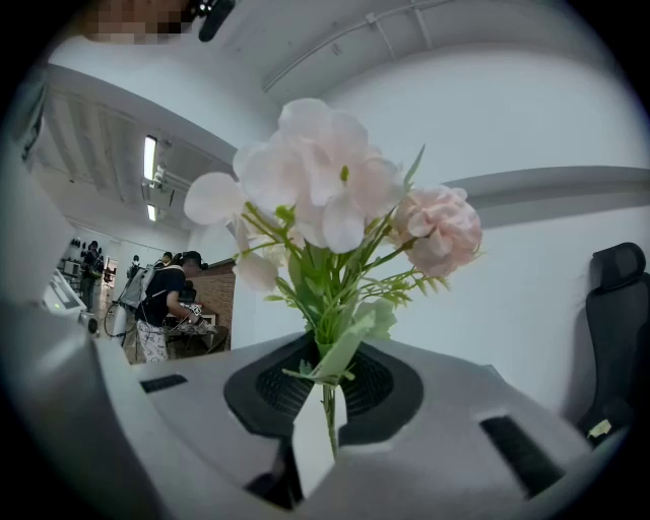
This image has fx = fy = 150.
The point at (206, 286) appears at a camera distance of 222 centimetres.
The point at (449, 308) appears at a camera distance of 49 centimetres.
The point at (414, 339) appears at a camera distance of 54 centimetres.
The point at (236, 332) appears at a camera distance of 100 centimetres.
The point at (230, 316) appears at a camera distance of 151 centimetres.
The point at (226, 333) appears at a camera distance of 127 centimetres.
